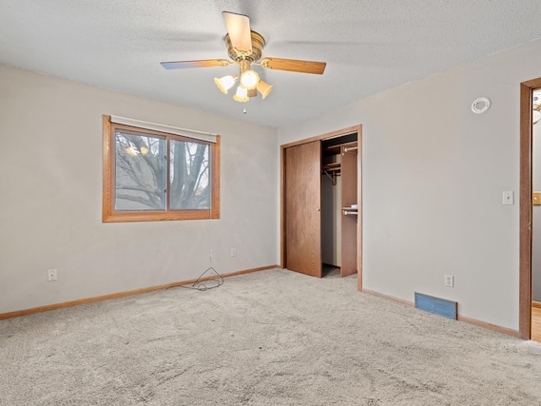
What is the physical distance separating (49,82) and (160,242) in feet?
6.61

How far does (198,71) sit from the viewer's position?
2758 mm

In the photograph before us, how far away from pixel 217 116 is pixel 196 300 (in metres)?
2.51

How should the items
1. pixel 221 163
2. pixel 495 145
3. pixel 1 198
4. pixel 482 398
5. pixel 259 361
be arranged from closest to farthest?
pixel 482 398, pixel 259 361, pixel 495 145, pixel 1 198, pixel 221 163

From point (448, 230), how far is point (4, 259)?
412 centimetres

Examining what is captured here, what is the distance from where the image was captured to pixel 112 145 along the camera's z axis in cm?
334

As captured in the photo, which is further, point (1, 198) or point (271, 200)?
point (271, 200)

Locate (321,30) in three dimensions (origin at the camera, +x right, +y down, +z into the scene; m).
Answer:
(0.38, -1.25, 2.06)

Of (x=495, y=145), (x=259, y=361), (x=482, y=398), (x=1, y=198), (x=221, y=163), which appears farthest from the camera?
(x=221, y=163)

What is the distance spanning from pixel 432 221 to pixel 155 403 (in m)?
2.66

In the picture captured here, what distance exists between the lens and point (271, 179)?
4706mm

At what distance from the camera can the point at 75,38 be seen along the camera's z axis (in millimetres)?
2247

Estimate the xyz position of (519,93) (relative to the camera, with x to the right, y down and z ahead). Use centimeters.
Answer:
(197, -86, 218)

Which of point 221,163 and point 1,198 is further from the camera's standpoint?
point 221,163

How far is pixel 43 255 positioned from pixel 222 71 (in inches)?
98.7

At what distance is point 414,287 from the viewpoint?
290cm

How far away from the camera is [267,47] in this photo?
230cm

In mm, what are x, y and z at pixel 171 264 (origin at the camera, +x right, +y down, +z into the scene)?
(-1257, 790, 3702)

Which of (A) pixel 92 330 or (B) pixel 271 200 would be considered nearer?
(A) pixel 92 330

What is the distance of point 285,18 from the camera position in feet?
6.33

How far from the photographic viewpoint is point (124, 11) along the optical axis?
6.27 ft

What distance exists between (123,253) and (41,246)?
74cm

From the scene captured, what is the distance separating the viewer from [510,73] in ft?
7.32
